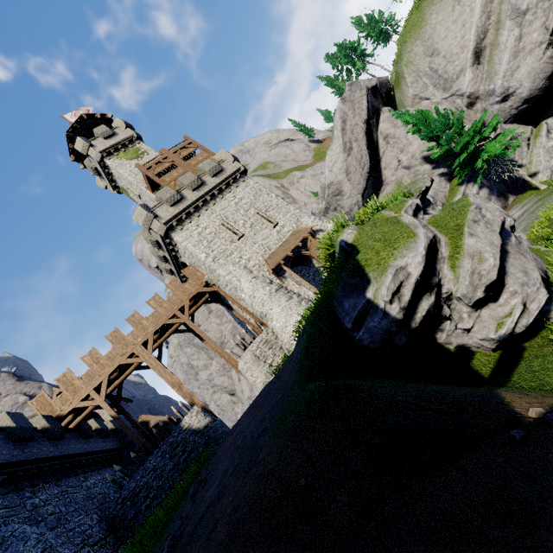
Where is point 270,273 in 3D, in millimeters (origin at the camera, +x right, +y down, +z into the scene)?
(-514, -240, 21938)

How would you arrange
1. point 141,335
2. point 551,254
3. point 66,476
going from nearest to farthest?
1. point 551,254
2. point 66,476
3. point 141,335

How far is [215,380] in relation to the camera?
194ft

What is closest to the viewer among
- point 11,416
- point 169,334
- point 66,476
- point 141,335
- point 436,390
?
point 436,390

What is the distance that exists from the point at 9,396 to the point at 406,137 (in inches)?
3979

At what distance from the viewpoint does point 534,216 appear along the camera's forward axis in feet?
61.7

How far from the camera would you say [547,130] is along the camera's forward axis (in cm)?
2547

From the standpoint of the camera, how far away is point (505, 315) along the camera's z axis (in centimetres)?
641

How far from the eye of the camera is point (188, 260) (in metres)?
25.2

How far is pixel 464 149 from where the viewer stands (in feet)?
76.6

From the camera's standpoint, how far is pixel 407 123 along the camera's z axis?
990 inches

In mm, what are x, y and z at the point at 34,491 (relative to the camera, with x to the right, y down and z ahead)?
(-12108, 10726, 13812)

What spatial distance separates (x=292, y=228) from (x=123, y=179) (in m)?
21.0

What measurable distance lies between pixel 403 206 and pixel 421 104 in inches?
1174

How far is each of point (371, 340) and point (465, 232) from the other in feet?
11.4

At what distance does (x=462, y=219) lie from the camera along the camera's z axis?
710 centimetres

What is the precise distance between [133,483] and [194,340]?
41.9 m

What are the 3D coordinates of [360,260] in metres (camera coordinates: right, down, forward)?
(2.30, -0.44, 7.55)

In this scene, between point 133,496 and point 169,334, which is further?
point 169,334

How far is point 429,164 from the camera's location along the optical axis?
2922 centimetres

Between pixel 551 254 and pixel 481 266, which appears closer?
pixel 481 266

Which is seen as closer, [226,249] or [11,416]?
[11,416]

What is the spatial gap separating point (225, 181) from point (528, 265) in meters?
24.3
